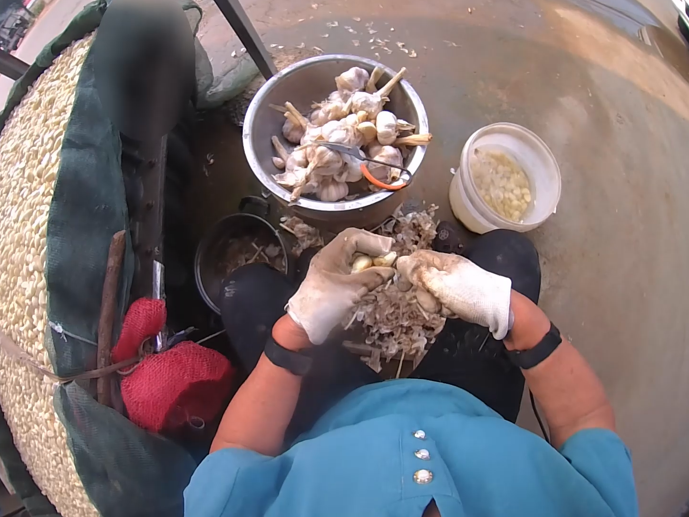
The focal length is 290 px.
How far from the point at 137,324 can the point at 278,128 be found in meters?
0.45

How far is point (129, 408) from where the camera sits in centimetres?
29.4

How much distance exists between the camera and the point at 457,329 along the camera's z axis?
41.5 centimetres

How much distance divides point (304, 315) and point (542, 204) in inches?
26.04

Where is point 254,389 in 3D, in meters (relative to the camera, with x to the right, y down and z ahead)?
(-0.104, 0.153, 0.304)

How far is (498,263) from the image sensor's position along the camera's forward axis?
0.37 m

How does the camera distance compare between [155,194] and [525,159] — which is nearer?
[155,194]

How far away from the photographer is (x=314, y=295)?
303mm

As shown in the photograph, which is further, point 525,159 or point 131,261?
point 525,159

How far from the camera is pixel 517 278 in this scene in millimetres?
355

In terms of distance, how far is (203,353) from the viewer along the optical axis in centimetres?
41.4

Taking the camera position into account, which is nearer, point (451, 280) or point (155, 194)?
point (451, 280)

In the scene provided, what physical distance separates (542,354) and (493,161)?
63.6 centimetres

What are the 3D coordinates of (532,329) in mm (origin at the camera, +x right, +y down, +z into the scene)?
(188, 71, 241)

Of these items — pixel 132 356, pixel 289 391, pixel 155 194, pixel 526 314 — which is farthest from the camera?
pixel 155 194

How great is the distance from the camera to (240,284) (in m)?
0.41

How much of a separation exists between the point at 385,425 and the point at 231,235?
0.74m

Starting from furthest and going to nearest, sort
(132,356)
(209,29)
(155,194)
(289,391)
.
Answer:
(209,29) > (155,194) > (132,356) > (289,391)

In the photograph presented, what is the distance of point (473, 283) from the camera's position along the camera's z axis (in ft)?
0.85

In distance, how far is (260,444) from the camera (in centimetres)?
29.1

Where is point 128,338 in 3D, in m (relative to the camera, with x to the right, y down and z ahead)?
(-0.324, 0.121, 0.338)

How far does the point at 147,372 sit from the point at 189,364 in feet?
0.23

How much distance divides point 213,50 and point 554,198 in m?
1.43
